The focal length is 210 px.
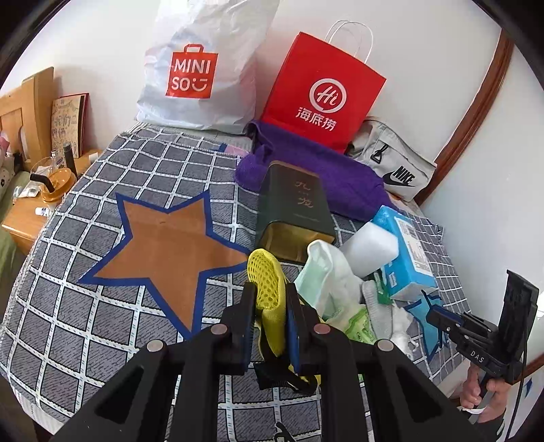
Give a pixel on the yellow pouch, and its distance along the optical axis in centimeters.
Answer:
[267,289], 10.5 centimeters

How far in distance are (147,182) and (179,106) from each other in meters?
0.177

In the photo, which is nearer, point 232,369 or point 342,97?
point 232,369

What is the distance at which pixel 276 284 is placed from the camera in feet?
0.344

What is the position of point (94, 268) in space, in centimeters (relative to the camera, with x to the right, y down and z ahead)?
(-17.1, 3.1, 15.0)

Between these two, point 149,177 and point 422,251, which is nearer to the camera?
point 149,177

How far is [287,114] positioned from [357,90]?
0.175 meters

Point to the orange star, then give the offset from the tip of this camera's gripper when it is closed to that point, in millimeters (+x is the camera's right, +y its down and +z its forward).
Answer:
[163,251], offset (-109, -19, 66)

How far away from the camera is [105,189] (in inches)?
8.10

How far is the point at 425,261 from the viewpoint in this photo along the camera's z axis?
0.918ft

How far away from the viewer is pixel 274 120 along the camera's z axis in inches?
16.76

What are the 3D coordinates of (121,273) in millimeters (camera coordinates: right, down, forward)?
(-143, 36, 164)

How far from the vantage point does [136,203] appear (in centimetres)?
21.6

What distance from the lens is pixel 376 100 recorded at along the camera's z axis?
46.7 cm

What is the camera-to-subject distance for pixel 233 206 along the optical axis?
26.6 cm

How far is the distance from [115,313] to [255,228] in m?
0.190

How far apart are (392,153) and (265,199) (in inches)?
17.90

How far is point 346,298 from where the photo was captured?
21.5 centimetres

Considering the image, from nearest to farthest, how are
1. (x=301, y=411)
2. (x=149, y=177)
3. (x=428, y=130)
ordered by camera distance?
(x=301, y=411) → (x=149, y=177) → (x=428, y=130)
